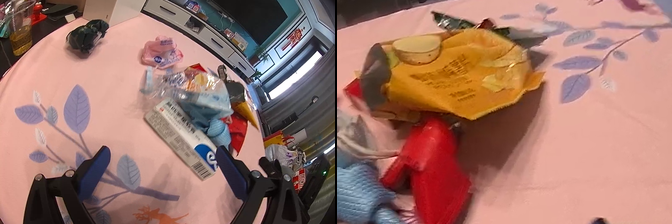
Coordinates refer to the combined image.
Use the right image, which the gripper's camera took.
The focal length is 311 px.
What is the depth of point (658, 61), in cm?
26.8
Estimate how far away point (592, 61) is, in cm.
28.6
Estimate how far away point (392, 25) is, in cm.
46.5
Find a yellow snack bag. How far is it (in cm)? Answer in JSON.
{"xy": [460, 77], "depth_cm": 21.3}
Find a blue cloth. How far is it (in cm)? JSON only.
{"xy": [345, 193], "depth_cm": 18.8}
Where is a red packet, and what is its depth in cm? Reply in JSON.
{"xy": [436, 168], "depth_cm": 18.1}
